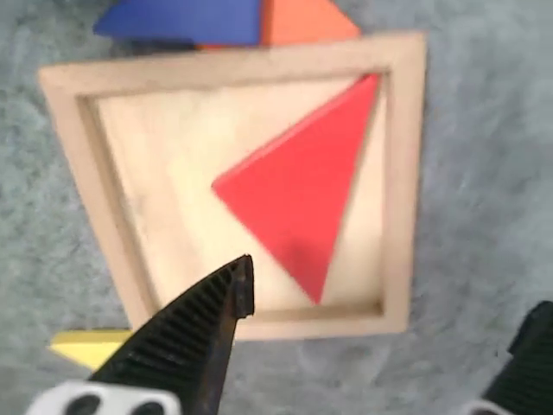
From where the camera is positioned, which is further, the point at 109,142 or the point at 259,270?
the point at 259,270

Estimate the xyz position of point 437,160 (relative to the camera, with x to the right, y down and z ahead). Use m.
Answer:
(0.063, -0.016, 0.151)

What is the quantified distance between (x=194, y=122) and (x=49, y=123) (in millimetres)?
54

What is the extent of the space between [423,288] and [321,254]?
5.4 centimetres

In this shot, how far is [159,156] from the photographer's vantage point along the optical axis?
147 millimetres

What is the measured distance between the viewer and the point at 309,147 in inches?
5.55

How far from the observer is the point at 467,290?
178 millimetres

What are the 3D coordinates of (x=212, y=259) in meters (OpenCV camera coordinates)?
(-0.026, 0.025, 0.168)

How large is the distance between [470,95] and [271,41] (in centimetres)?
7.3

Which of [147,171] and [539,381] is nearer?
[539,381]

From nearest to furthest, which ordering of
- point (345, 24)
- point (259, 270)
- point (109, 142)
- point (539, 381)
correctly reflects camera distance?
1. point (539, 381)
2. point (345, 24)
3. point (109, 142)
4. point (259, 270)

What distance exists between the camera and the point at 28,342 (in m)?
0.196

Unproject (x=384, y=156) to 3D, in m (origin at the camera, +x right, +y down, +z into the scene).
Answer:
(0.042, -0.017, 0.146)

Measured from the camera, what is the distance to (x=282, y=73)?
0.425 feet

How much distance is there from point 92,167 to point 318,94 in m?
0.087

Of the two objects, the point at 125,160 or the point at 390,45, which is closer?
the point at 390,45

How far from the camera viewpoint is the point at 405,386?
0.682ft

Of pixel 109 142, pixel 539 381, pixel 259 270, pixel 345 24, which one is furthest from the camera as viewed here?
pixel 259 270

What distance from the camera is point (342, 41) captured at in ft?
0.411

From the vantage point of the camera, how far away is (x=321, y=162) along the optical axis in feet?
0.472

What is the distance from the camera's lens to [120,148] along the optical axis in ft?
0.481

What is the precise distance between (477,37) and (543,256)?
10.0 cm

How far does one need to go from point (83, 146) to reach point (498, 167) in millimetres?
155
